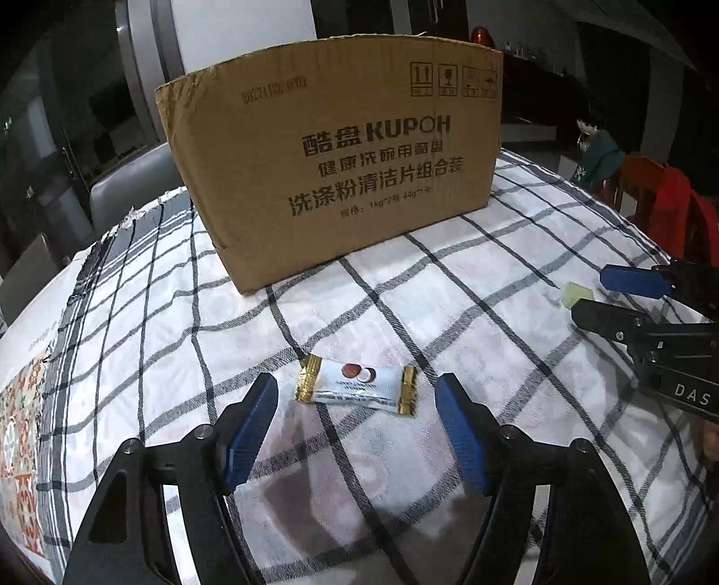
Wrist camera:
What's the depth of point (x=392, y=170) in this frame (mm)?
Point (x=392, y=170) has a depth from the camera of 166 millimeters.
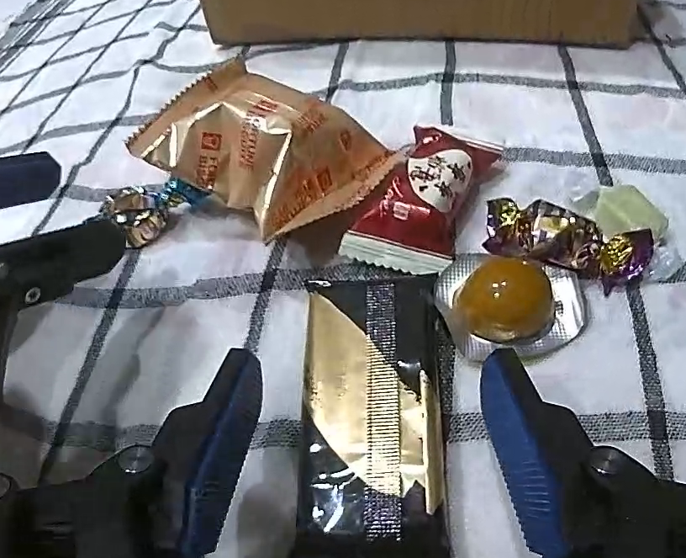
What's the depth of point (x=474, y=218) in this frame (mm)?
Point (x=474, y=218) has a depth from the camera of 175 millimeters.
